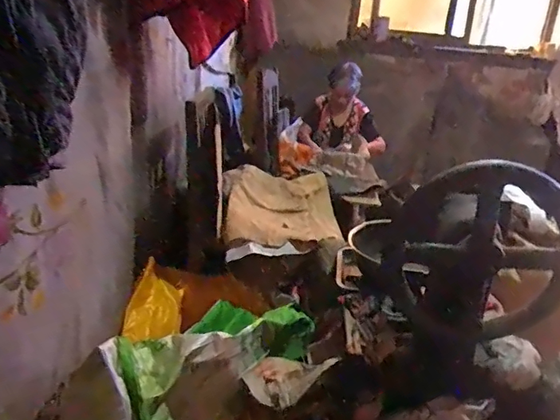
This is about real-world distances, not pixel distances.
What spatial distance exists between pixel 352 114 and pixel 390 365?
6.556ft

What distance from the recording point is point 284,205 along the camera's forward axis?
1.747 m

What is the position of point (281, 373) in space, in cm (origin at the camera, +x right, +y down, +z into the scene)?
(0.5, 36.9, 110.1)

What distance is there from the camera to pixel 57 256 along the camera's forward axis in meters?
1.040

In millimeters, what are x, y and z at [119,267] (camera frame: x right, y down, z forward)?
(-476, 171, 1443)

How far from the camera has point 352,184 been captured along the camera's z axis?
1.909 meters

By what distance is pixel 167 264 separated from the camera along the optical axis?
1.533 metres

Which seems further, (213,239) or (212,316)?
(213,239)

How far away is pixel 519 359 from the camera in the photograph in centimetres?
100.2

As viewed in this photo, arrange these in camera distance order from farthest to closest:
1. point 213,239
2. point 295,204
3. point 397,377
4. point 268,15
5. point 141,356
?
point 268,15 → point 295,204 → point 213,239 → point 397,377 → point 141,356

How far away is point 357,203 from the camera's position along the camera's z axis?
1.912 meters

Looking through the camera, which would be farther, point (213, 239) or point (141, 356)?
point (213, 239)

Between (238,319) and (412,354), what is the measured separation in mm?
513

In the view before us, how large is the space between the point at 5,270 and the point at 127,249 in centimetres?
69.9

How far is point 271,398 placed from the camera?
1.065 m

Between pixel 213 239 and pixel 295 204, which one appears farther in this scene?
pixel 295 204

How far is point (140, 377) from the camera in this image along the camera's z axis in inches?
37.73

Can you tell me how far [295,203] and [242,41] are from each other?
1.302 meters

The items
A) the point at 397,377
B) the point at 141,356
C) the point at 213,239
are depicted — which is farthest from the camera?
the point at 213,239

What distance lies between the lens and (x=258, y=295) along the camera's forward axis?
1.512 m

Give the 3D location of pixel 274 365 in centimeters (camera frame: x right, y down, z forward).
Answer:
(-1.2, 35.9, 112.6)

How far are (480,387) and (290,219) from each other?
806mm

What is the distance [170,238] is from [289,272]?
398 millimetres
